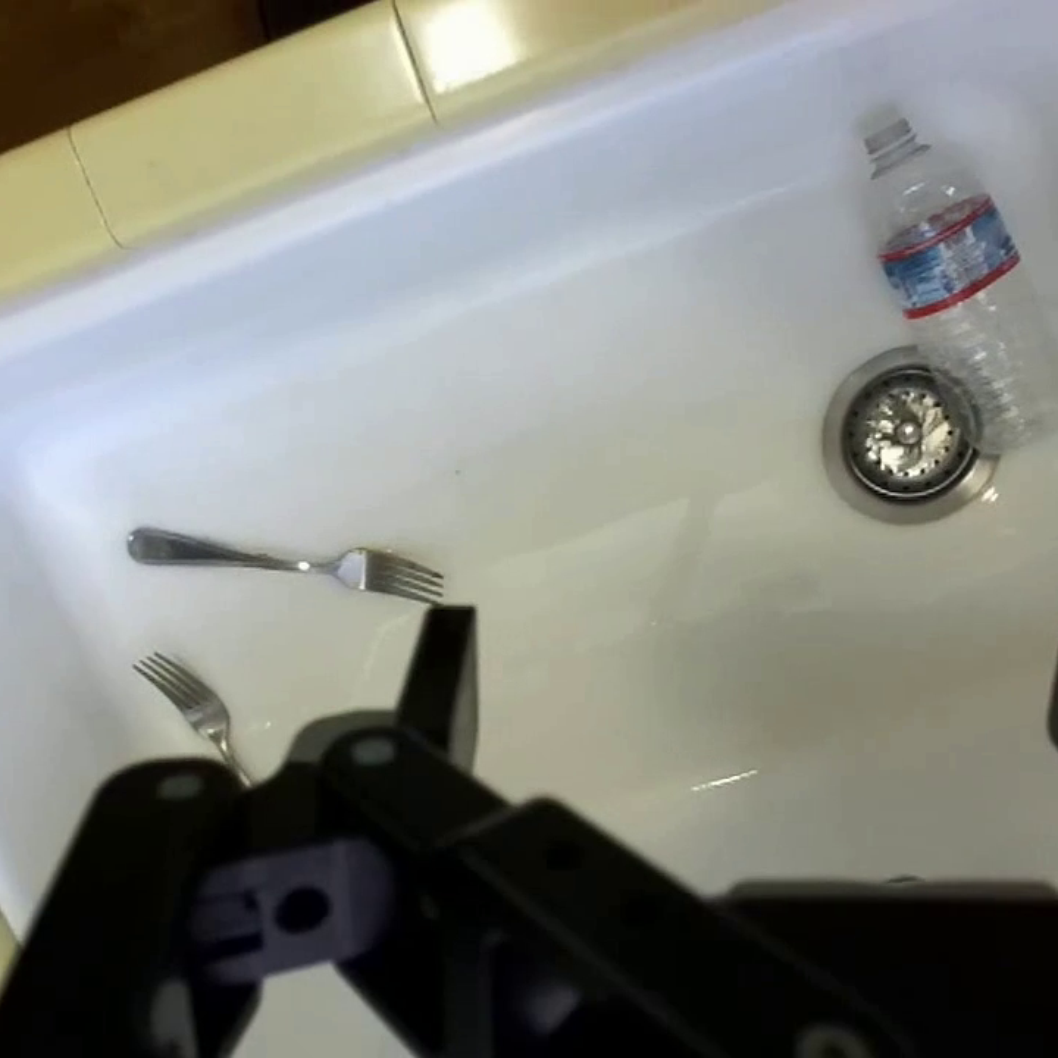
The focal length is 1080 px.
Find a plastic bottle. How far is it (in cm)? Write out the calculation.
Location: (944, 244)
Opposite edges: (883, 107), (1029, 441)
Size in pixels = √((1029 - 883)² + (441 - 107)²) = 365 px
Real size ≈ 21.2 cm
Distance = focal length × real size / size in pixels = 1080 × 21.2 / 365 = 62.7 cm
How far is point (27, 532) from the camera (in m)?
0.685
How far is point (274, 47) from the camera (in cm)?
46.4
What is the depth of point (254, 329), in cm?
65.2
